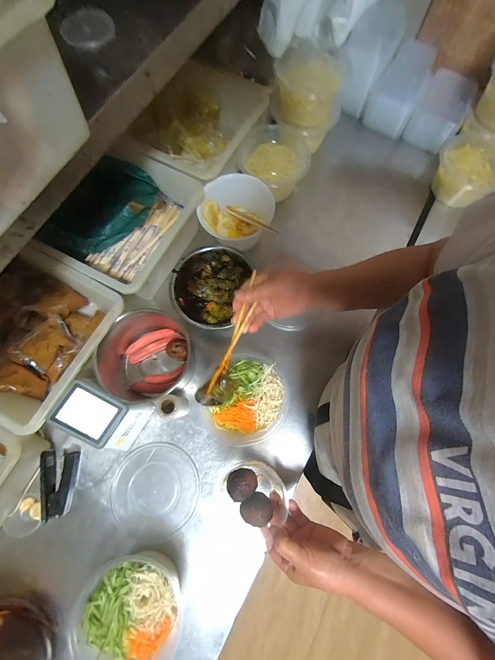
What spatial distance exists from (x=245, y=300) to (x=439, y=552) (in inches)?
12.62

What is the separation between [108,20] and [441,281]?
0.558 m

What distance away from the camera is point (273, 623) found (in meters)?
1.034

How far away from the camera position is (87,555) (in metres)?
0.439

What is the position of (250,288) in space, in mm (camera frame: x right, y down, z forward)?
(6, -55, 363)

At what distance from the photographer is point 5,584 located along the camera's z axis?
42.3cm

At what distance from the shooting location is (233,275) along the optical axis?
0.556 m

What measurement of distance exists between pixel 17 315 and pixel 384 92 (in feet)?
3.372

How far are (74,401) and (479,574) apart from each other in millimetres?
712

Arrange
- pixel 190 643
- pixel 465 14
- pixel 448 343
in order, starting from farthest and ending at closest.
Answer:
1. pixel 465 14
2. pixel 190 643
3. pixel 448 343

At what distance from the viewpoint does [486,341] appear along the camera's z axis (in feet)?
0.639

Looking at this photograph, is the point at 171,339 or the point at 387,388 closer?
the point at 387,388

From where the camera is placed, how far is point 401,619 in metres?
0.243

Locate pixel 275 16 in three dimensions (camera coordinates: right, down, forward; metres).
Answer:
(0.065, -0.683, 0.612)

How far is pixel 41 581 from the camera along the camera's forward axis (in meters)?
0.429

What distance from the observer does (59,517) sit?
1.434ft

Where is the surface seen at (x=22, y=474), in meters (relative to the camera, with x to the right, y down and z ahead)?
(-0.405, 0.264, 0.444)

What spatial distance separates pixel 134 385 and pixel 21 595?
1.338 feet

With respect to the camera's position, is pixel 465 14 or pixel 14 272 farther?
pixel 465 14

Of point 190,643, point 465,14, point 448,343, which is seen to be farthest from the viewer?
point 465,14

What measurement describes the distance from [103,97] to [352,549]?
0.670m

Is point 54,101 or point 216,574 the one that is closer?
point 54,101

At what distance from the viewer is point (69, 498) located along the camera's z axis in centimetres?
45.3
